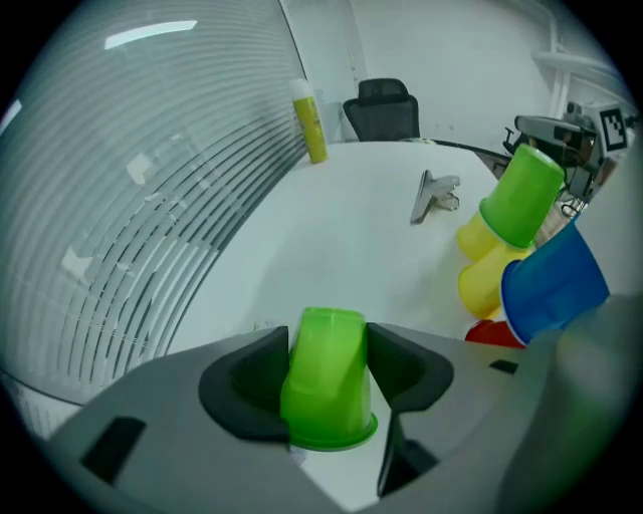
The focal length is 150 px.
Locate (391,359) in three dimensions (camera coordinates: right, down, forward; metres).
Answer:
(0.034, 0.053, 0.063)

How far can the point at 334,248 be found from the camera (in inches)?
8.74

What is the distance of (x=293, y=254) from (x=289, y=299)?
0.072 metres

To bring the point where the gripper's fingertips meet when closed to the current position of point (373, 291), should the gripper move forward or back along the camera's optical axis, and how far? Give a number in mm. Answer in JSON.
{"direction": "forward", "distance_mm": 64}

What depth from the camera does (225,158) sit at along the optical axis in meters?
0.265

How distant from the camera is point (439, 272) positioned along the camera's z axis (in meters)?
0.168

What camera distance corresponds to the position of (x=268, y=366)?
6.4 cm

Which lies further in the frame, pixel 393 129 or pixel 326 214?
pixel 393 129

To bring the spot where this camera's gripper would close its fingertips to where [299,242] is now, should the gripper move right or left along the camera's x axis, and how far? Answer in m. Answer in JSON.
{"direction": "left", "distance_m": 0.045}

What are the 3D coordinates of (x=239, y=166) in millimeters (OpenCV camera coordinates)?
(-197, -209, 304)

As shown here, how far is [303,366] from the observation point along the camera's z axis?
7.5cm

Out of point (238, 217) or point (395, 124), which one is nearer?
point (238, 217)

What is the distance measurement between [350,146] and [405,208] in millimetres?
372

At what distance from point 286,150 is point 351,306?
513mm

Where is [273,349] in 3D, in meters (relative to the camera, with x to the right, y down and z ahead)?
(-0.025, 0.050, 0.069)

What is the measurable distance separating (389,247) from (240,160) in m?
0.373

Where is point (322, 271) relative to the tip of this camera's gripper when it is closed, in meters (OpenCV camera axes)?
(-0.009, -0.030, 0.094)

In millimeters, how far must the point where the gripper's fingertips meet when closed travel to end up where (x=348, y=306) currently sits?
65

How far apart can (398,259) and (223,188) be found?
36.4 cm

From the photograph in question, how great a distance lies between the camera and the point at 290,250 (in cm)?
23.7

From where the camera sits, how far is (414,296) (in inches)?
6.29

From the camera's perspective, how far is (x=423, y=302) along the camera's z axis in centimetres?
15.3

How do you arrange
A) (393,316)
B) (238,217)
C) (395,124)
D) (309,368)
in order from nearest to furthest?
(309,368), (393,316), (238,217), (395,124)

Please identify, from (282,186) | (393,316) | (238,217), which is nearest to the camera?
(393,316)

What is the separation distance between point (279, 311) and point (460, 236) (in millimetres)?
280

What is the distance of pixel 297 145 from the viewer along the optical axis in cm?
48.4
